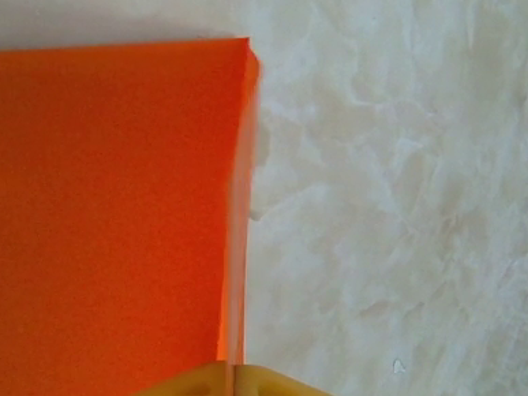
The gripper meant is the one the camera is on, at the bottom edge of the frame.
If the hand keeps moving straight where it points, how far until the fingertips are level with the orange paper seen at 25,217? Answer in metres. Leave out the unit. 0.017
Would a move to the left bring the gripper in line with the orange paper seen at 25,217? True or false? true
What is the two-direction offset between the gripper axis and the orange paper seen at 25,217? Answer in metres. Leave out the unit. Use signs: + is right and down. -0.039, -0.025
